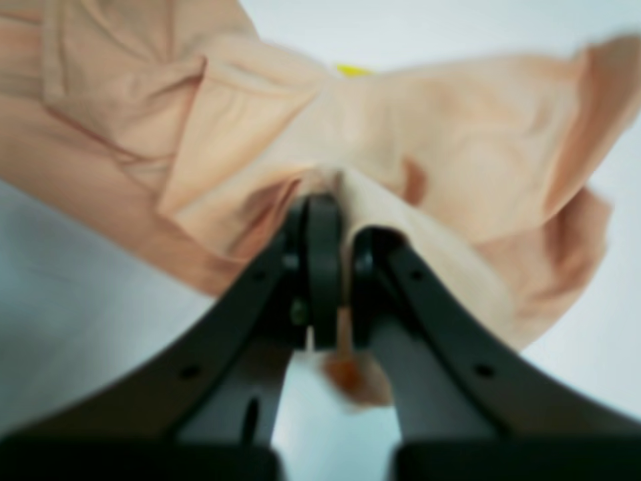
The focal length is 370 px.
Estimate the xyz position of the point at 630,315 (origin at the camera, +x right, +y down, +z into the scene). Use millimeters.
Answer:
(229, 55, 257)

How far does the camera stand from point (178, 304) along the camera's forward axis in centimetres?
24.3

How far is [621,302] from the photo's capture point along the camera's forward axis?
0.849ft

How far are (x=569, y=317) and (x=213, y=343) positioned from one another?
277 millimetres

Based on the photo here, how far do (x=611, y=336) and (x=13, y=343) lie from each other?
1.297ft

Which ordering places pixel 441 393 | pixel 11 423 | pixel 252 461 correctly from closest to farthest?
pixel 252 461 → pixel 441 393 → pixel 11 423

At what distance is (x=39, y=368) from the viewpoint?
0.224 metres

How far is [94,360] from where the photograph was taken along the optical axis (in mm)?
227

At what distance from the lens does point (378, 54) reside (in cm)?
29.5

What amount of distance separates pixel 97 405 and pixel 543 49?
38.7cm

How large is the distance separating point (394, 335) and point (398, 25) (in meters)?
0.304

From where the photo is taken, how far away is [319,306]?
9.3 centimetres

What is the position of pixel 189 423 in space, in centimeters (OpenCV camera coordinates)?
(-1.7, 2.4, 4.9)

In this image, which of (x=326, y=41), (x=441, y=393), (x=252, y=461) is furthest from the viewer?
(x=326, y=41)

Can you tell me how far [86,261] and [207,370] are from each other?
224 millimetres

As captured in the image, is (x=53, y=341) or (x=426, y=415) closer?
(x=426, y=415)

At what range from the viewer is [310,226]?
9.7 centimetres

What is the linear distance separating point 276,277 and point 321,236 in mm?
17

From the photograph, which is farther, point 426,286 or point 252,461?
point 426,286

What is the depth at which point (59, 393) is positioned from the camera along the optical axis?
8.73 inches

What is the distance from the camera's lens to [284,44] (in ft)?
0.951

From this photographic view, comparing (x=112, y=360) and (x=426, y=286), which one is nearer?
(x=426, y=286)

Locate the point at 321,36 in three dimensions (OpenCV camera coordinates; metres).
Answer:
(0.001, -0.165, 0.295)
